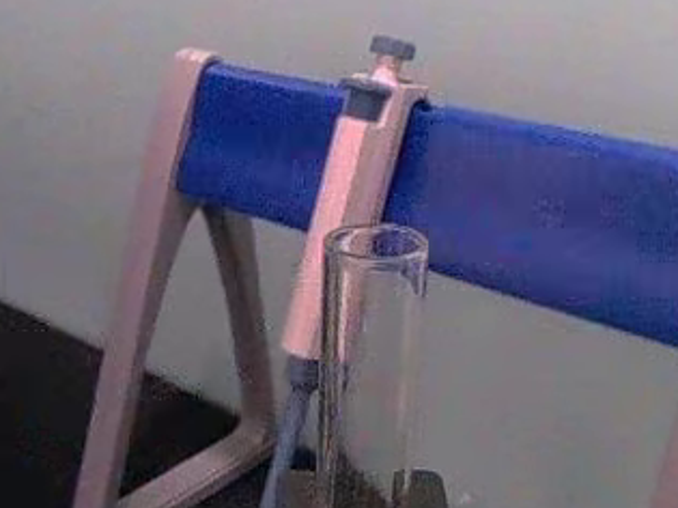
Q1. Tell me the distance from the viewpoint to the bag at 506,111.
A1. not visible

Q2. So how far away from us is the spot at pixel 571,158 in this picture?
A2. around 321 millimetres

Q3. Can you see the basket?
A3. no

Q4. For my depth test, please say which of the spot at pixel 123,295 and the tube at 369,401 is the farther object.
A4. the spot at pixel 123,295

